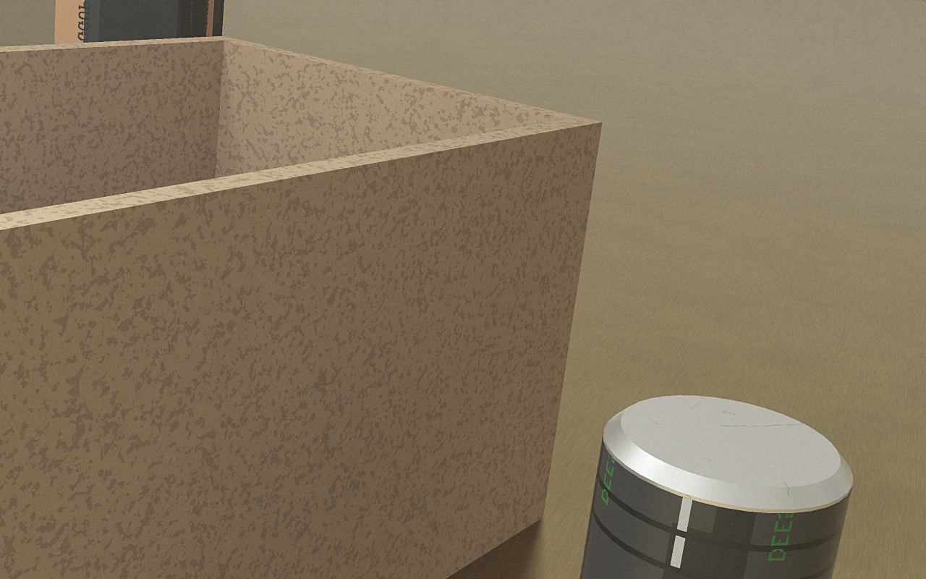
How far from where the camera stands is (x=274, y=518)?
0.410m

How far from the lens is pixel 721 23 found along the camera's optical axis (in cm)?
289.3

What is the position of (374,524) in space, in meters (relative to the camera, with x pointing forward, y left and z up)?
(0.459, 0.030, -0.080)

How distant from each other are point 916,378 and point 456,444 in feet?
1.356

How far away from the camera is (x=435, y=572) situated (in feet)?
1.658

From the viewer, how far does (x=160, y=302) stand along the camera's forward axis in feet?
1.129

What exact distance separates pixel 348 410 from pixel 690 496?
13.5 centimetres

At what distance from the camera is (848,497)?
0.346 m

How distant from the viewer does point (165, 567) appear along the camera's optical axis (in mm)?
373

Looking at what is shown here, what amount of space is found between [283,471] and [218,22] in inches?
18.91

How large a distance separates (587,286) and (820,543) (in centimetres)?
56.9

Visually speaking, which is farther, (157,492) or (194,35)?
(194,35)

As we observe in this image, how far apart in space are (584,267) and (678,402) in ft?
1.875

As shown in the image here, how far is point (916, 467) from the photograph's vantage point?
2.203 feet

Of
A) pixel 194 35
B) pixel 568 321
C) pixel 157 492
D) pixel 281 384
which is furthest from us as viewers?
pixel 194 35

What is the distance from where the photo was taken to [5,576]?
325 millimetres

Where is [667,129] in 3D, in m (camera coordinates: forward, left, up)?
(1.535, -0.232, 0.182)

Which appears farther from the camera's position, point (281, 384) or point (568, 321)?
point (568, 321)

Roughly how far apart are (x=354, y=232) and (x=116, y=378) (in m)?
0.095

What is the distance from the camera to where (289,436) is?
0.405 m

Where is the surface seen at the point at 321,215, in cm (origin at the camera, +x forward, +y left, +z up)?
(39.0, 4.1, 2.1)

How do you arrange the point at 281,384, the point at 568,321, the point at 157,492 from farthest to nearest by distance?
1. the point at 568,321
2. the point at 281,384
3. the point at 157,492

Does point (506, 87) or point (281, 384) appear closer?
point (281, 384)
